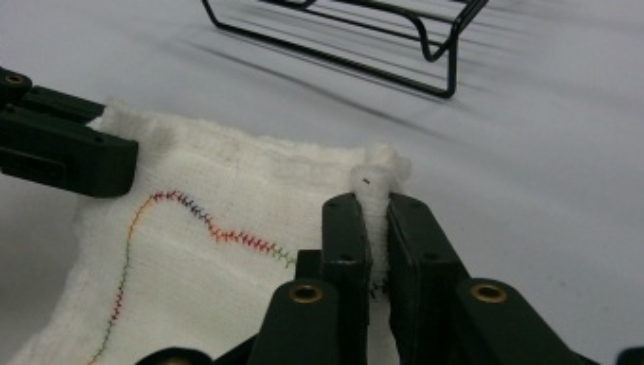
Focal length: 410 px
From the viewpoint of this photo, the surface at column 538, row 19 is 9.6 in away.
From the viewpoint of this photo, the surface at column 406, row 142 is 8.1 in away.
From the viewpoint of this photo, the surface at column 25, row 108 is 5.7 in away.
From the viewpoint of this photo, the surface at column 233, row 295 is 4.6 in away.
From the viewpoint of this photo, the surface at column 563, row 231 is 6.2 in away.
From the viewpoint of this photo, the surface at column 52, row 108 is 5.8 in away.
